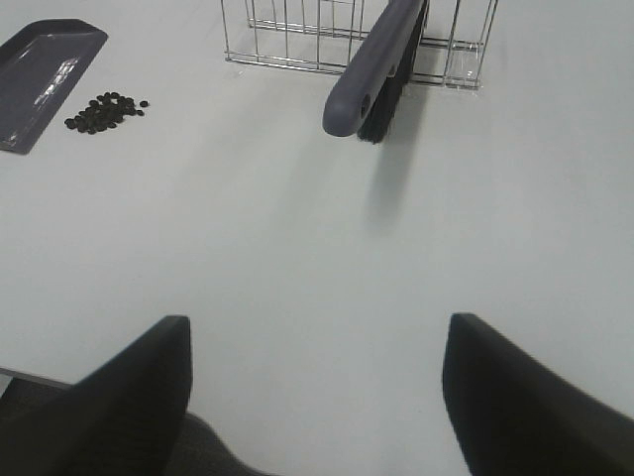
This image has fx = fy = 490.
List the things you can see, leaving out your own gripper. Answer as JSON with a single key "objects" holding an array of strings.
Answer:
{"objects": ["dark grey tray or dustpan", "small pile of dark beans", "wire rack", "brush with a dark grey handle and black bristles", "white table"]}
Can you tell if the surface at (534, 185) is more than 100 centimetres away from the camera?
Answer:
no
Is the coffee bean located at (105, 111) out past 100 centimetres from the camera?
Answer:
no
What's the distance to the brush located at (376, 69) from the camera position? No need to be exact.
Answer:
about 36 centimetres
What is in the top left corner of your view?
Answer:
It is a dark grey, flat object with a raised rim, like a tray or dustpan, only partly in view.
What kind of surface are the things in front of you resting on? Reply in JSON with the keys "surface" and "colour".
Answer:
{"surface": "smooth tabletop", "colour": "white"}
